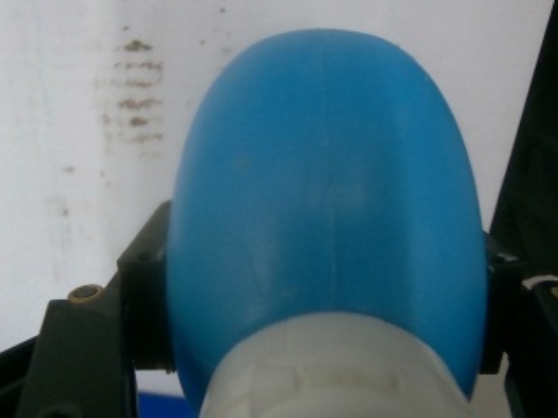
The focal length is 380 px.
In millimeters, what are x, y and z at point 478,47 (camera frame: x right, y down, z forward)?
(117, -95, 225)

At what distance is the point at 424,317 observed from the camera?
0.067m

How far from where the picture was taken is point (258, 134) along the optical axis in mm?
73

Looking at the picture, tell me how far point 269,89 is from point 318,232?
0.031m

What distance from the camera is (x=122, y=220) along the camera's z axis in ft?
0.860

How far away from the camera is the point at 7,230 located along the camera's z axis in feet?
0.873

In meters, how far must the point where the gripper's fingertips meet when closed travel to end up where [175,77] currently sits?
0.163

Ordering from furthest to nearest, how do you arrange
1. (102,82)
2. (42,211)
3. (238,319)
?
(42,211) → (102,82) → (238,319)

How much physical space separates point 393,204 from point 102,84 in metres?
0.224

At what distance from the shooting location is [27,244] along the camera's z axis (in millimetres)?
269

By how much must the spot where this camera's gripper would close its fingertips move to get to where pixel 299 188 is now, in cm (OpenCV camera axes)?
(-0.2, -1.1, -4.4)

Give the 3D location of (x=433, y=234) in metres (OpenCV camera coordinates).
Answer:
(0.028, 0.005, 0.070)

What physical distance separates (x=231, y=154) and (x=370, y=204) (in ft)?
0.092

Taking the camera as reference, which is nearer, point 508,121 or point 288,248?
point 288,248

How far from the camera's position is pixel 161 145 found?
0.803ft

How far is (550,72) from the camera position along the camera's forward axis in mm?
352

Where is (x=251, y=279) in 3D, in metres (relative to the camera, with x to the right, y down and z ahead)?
(-0.005, 0.013, 0.067)

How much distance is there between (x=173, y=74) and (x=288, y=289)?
20.2 centimetres

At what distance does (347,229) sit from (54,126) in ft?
0.794

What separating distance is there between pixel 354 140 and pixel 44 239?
271mm

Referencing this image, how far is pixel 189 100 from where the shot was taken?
9.28 inches

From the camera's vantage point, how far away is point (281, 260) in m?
0.067

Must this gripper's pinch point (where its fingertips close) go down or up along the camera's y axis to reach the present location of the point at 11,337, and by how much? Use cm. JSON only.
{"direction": "down", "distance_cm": 9.6}

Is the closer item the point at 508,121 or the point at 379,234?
the point at 379,234

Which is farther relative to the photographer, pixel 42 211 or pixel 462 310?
pixel 42 211

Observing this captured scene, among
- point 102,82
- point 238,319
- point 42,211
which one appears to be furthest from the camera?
point 42,211

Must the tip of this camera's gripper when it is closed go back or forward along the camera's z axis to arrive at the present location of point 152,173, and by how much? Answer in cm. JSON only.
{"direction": "forward", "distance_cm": 13.7}
